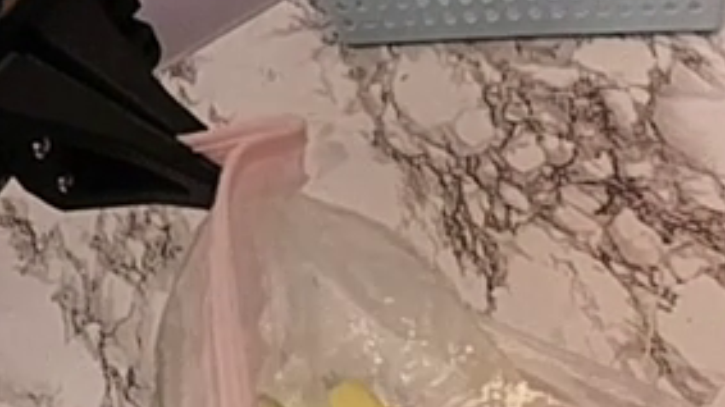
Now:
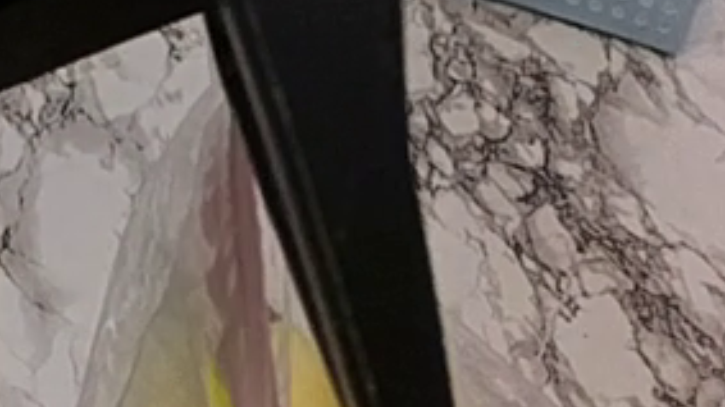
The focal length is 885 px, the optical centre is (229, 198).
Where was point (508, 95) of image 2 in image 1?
[567, 120]
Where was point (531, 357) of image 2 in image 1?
[639, 355]
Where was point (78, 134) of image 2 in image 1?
[179, 269]
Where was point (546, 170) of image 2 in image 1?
[617, 177]
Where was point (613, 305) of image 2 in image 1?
[710, 283]
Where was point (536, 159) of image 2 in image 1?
[606, 171]
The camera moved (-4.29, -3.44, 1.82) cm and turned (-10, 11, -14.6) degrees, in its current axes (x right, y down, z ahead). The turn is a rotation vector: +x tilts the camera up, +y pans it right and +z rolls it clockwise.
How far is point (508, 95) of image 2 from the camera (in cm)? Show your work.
Match in image 1: (567, 120)
Lens distortion: too large to triangulate
Depth by eye: about 49.3 cm
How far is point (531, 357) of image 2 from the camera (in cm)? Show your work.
Match in image 1: (639, 355)
Lens distortion: too large to triangulate
Depth by eye: about 39.2 cm
